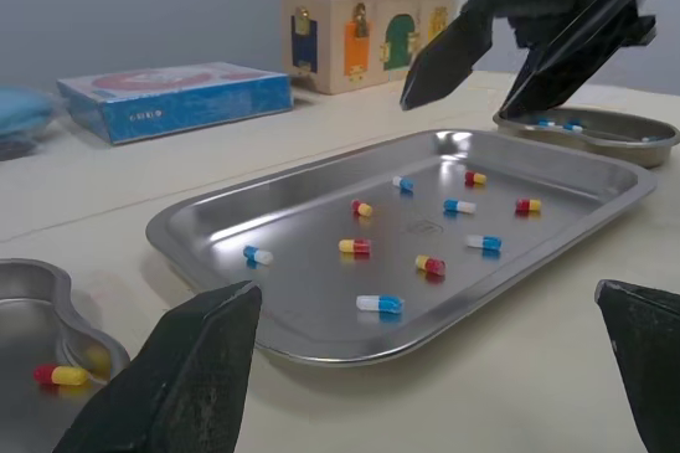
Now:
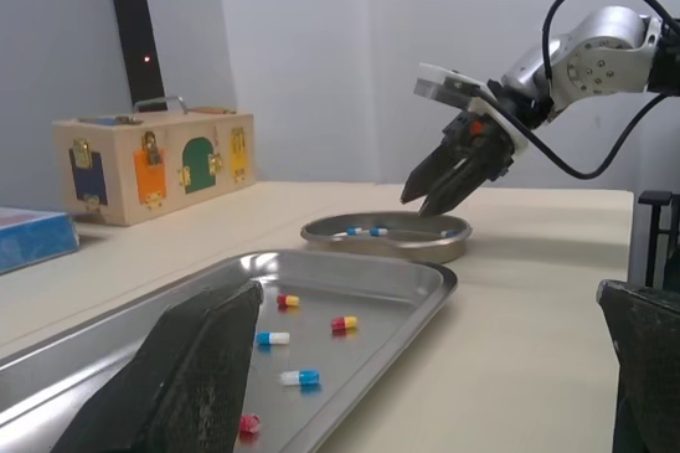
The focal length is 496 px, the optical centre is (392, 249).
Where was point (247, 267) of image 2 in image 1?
[441, 141]
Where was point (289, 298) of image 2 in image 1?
[477, 175]
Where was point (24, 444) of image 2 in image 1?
[264, 245]
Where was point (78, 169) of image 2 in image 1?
[297, 35]
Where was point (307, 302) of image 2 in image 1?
[493, 181]
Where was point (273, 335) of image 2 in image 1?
[461, 204]
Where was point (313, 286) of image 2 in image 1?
[500, 168]
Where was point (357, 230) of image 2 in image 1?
[551, 124]
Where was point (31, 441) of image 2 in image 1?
[267, 244]
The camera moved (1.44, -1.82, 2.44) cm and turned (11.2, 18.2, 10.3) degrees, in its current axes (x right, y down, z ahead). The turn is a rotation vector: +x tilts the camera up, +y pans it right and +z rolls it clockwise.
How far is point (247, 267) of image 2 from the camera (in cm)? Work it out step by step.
Match in image 1: (441, 141)
Lens distortion: small
Without the rotation = (441, 141) rotated by (-11.2, -18.2, -10.3) degrees = (271, 246)
Disparity in x = 271 - 247 = 24 px
Pixels from centre = 271 - 392 = -121 px
Depth = (focal length × move right - pixels from centre × move ahead) / disparity = (496 × 1.44 - (-121) × 2.44) / 24 = (714.24 - (-295.24)) / 24 = 1009.48 / 24 = 42.1 cm
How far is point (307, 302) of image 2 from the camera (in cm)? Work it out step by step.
Match in image 1: (493, 181)
Lens distortion: small
Without the rotation = (493, 181) rotated by (-11.2, -18.2, -10.3) degrees = (329, 276)
Disparity in y = 276 - 302 = -26 px
Pixels from centre = 276 - 249 = 27 px
Depth = (focal length × move down - pixels from centre × move ahead) / disparity = (496 × (-1.82) - 27 × 2.44) / (-26) = (-902.72 - 65.88) / (-26) = -968.6 / (-26) = 37.3 cm
